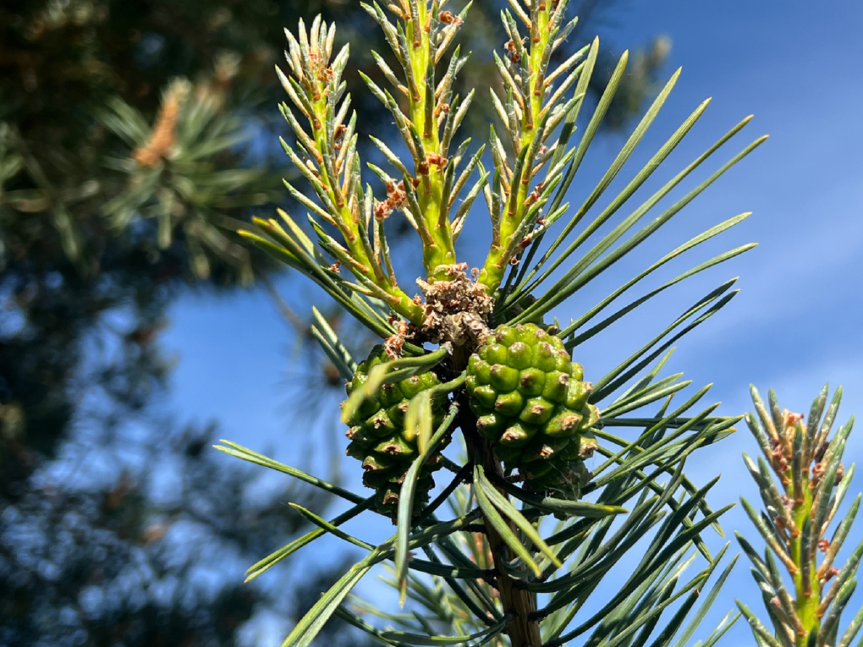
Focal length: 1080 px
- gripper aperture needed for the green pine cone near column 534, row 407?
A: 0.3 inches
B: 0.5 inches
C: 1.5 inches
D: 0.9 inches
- D
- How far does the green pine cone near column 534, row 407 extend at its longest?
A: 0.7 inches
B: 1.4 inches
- B
